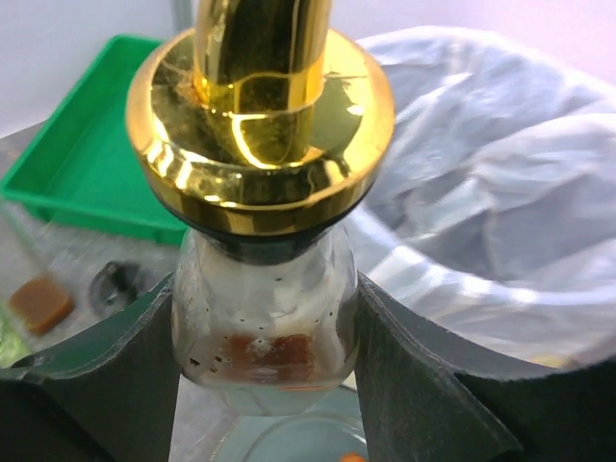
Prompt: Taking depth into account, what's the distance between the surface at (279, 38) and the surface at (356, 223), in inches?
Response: 6.8

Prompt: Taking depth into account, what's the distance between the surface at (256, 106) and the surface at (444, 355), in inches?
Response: 2.2

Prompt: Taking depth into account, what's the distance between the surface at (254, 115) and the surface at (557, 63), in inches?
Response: 14.2

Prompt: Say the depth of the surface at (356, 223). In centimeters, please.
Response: 23.0

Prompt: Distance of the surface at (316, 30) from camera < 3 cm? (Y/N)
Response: N

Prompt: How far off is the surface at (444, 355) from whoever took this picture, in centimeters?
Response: 7.7

